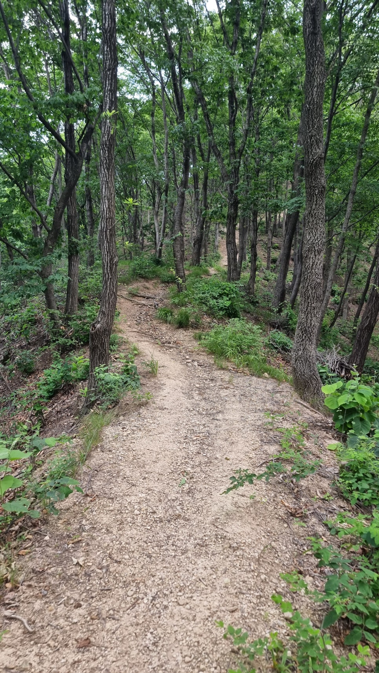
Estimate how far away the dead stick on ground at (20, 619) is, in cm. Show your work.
Edge pixels: (4, 612), (34, 630)
Actual size ~ 24.2 cm
Apparent size = sqrt((34 - 4)**2 + (630 - 612)**2) = 35 px
Focal length ~ 320 px
Distance from the camera = focal length * actual size / apparent size = 320 * 24.2 / 35 = 221.3 cm
